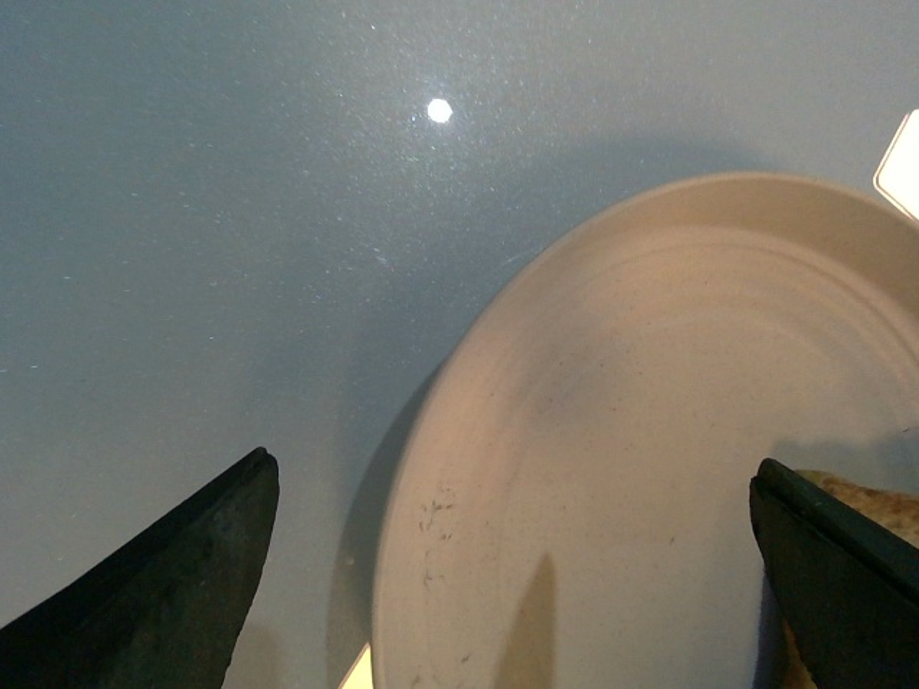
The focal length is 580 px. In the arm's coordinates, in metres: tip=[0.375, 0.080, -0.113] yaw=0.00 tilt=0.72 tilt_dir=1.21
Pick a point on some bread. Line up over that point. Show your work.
Bread: pixel (896, 513)
Going straight down, the gripper lands at: (445, 461)
Offset right in the image ≈ 0.124 m
Offset up in the image ≈ -0.014 m
Image right, in the arm's axes = (cos(yaw), sin(yaw)) = (cos(0.00), sin(0.00)) = (1.000, 0.000)
Image up, in the arm's axes = (-sin(yaw), cos(yaw)) = (0.000, 1.000)
Move = offset right × image right + offset up × image up = 0.124 × (1.000, 0.000) + (-0.014) × (0.000, 1.000) = (0.124, -0.014) m
Target = tip + move = (0.375, 0.080) + (0.124, -0.014) = (0.499, 0.066) m
Distance to move = √(0.124² + (-0.014)²) = 0.125 m
Lined up before the move (within 0.02 m)? 0.125 ≥ 0.02, so no
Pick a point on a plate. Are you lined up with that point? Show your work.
Plate: pixel (632, 431)
Going straight down, the gripper lands at: (445, 461)
Offset right in the image ≈ 0.057 m
Offset up in the image ≈ 0.008 m
Image right, in the arm's axes = (cos(yaw), sin(yaw)) = (cos(0.00), sin(0.00)) = (1.000, 0.000)
Image up, in the arm's axes = (-sin(yaw), cos(yaw)) = (0.000, 1.000)
Move = offset right × image right + offset up × image up = 0.057 × (1.000, 0.000) + 0.008 × (0.000, 1.000) = (0.057, 0.008) m
Target = tip + move = (0.375, 0.080) + (0.057, 0.008) = (0.432, 0.088) m
Distance to move = √(0.057² + 0.008²) = 0.058 m
Lined up (within 0.02 m)? 0.058 ≥ 0.02, so no
